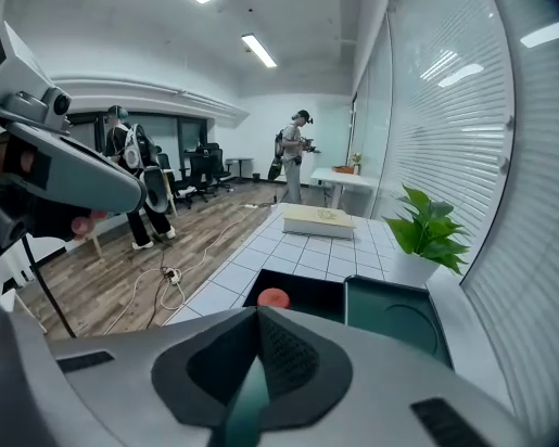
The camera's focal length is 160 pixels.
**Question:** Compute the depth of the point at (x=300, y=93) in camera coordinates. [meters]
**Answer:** I'd estimate 3.66 meters.

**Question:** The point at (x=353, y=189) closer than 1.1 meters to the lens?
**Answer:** Nope.

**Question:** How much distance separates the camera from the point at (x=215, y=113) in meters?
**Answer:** Close to 3.37 meters.

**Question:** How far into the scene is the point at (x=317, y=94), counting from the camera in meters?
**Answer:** About 3.57 meters from the camera.

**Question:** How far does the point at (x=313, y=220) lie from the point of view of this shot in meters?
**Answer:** Roughly 0.48 meters from the viewpoint.

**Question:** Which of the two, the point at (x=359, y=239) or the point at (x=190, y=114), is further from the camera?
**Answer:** My answer is the point at (x=190, y=114).

